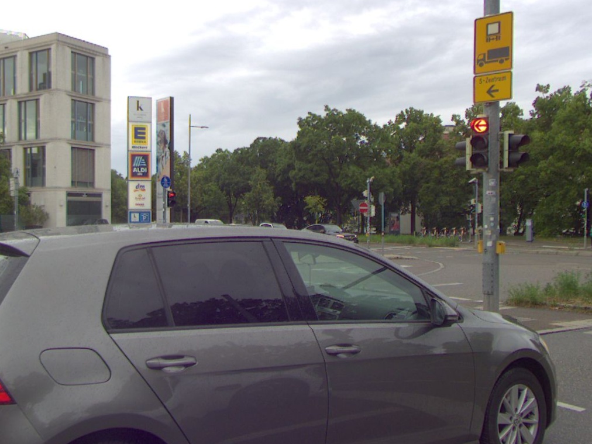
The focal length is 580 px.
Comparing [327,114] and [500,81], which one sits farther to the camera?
[327,114]

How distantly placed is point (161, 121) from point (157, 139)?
1262 mm

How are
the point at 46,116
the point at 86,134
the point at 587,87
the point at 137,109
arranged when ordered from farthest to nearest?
the point at 587,87 → the point at 86,134 → the point at 46,116 → the point at 137,109

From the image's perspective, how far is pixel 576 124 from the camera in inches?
2105

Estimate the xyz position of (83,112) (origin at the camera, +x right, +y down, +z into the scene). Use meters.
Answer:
(-18.73, -9.38, 48.77)

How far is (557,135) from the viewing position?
52.3m

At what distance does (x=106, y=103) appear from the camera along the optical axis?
50.7m

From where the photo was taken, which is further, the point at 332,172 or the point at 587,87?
the point at 332,172

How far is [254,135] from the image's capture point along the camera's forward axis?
7362cm

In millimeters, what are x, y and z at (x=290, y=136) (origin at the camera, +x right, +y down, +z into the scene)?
(-762, -9044, 63536)

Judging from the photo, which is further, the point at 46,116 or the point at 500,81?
the point at 46,116

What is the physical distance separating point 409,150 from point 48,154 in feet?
123

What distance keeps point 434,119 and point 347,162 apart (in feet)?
35.1

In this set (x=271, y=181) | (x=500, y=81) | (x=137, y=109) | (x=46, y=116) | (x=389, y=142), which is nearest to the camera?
(x=500, y=81)

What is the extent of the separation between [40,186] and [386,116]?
150 feet

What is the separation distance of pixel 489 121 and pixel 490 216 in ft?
28.6

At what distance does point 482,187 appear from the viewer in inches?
2234

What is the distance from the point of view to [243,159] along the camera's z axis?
7701 centimetres

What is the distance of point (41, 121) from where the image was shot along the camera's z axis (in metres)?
45.9

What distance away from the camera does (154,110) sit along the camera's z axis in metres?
39.4

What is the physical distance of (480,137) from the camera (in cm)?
5711

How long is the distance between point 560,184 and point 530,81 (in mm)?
46150

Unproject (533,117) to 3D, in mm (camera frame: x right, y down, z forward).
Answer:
(24472, -10509, 64610)
